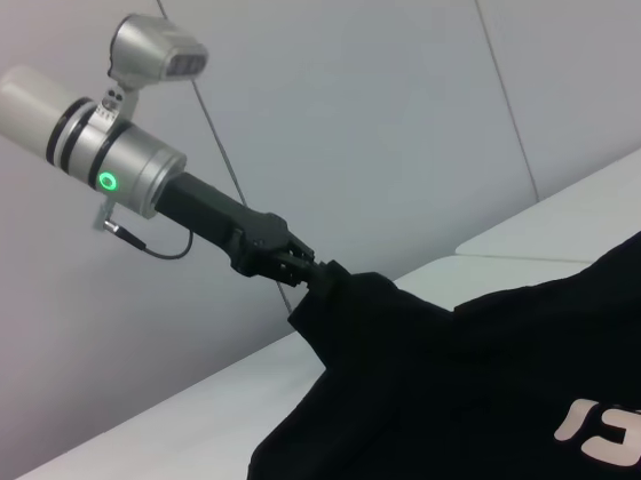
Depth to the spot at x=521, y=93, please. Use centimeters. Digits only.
97.0
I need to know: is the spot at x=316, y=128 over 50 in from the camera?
nope
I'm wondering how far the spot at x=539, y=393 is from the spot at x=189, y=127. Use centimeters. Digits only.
55.1
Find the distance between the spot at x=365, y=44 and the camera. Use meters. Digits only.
0.895
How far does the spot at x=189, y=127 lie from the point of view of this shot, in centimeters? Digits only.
83.5
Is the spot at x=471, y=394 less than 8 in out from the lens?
nope
